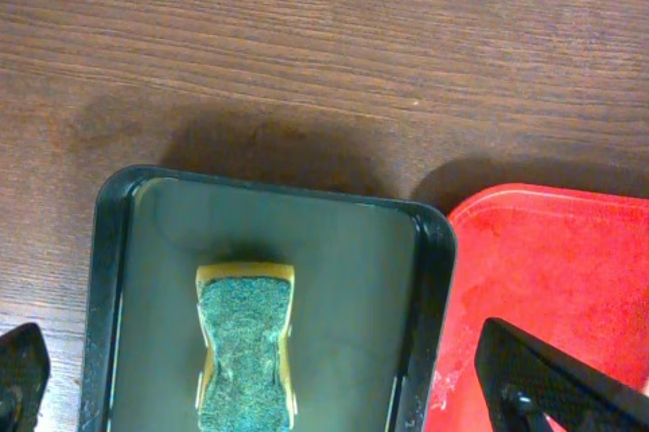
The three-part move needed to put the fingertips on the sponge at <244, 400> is 1.1 centimeters to the left, 14.1 centimeters down and 9.7 centimeters forward.
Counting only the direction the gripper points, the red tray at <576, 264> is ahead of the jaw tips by 14.7 centimeters.
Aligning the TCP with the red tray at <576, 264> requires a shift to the right.
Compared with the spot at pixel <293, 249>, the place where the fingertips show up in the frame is lower.
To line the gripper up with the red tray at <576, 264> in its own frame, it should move 19.0 centimeters to the right and 8.4 centimeters down.
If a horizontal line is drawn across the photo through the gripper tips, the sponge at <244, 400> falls below it.
